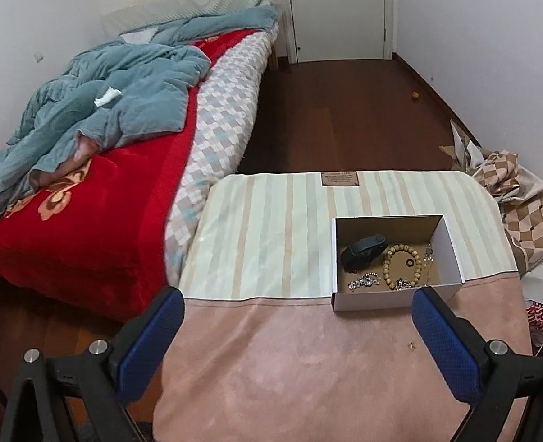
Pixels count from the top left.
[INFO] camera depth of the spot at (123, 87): 78.6 centimeters
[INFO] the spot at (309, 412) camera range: 29.3 centimeters
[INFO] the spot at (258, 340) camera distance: 36.9 centimeters
